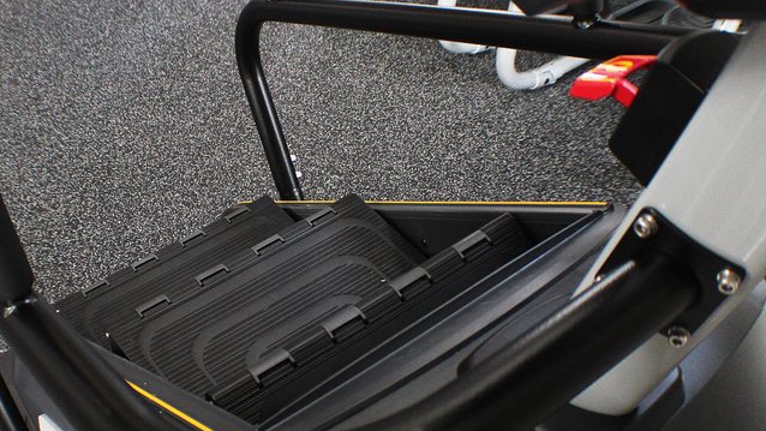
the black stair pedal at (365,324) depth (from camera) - 126 cm
